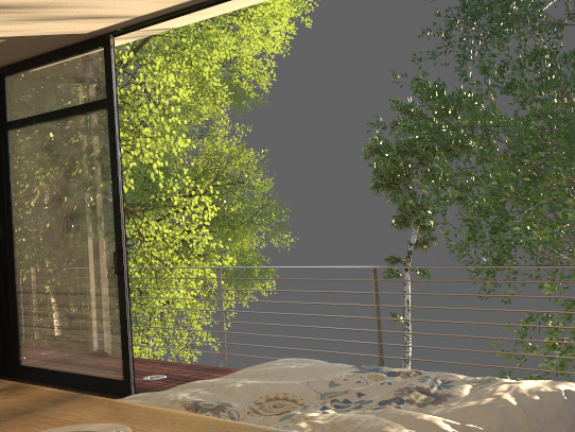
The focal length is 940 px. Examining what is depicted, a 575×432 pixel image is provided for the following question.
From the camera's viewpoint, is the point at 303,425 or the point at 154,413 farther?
the point at 303,425

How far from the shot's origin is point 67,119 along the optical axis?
6.94m

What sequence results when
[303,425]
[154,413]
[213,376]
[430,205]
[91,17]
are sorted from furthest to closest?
[430,205] → [213,376] → [91,17] → [303,425] → [154,413]

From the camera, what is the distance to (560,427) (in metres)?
2.65

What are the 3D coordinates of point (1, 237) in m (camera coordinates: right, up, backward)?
(-2.34, -0.16, -7.85)

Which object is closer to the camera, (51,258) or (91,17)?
(91,17)

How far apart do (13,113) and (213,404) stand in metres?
5.08

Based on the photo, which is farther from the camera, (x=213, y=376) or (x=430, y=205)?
(x=430, y=205)

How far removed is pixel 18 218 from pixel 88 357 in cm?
139

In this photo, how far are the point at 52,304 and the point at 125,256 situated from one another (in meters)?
1.07

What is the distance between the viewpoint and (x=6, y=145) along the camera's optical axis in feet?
25.1

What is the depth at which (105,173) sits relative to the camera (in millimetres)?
6596

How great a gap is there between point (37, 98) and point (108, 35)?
1.09 m

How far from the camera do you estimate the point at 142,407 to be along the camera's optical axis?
1.30 m

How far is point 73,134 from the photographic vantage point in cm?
688

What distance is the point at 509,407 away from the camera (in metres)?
2.71

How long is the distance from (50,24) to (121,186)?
4.54 ft

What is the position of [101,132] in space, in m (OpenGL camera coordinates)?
(-1.30, 0.59, -6.61)

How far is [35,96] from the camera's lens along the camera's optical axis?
7271 mm

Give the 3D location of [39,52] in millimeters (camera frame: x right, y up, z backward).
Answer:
(-1844, 1221, -7003)

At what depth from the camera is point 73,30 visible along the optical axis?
19.5ft

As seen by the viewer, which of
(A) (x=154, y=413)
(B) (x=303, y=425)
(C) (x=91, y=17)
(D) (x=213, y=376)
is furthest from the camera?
(D) (x=213, y=376)

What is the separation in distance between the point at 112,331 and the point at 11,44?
6.78 ft
